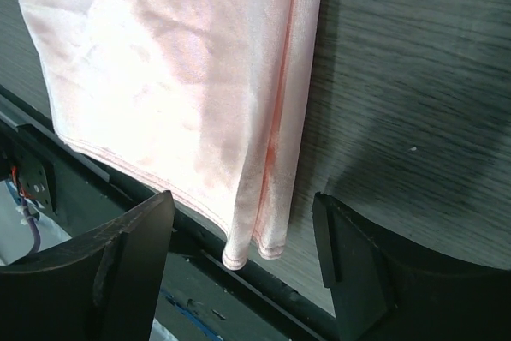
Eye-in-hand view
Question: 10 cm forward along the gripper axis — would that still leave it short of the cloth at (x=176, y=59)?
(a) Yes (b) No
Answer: b

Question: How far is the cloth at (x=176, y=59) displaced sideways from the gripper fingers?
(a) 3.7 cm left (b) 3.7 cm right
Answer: a

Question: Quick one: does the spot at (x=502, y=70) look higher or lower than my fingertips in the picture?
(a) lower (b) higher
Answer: b

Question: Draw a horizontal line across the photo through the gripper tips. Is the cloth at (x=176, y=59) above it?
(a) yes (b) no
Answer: a

